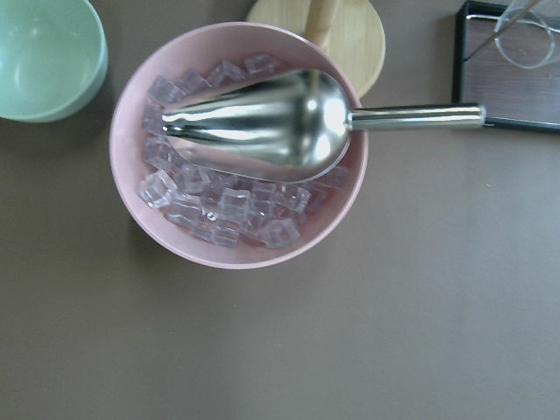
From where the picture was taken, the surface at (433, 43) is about 17 inches away.
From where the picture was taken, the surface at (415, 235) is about 16 inches away.
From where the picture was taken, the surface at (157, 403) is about 15 inches away.
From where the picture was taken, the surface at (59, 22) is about 16 inches away.
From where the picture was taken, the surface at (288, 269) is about 16 inches away.
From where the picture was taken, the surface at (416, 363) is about 16 inches away.
